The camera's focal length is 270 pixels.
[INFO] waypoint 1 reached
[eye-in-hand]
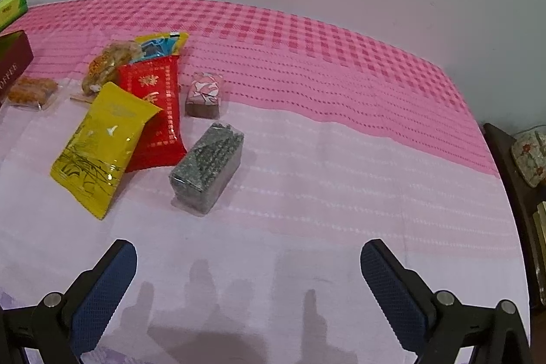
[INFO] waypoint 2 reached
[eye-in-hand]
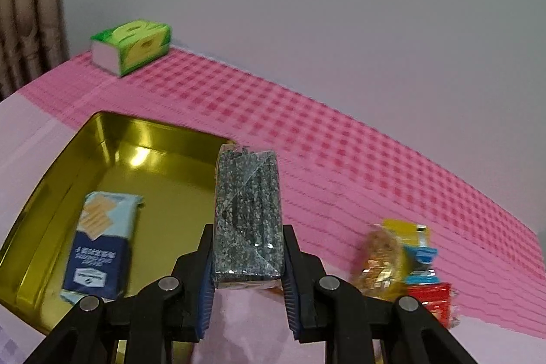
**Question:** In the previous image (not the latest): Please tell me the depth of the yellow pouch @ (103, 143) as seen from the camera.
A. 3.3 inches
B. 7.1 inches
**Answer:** B

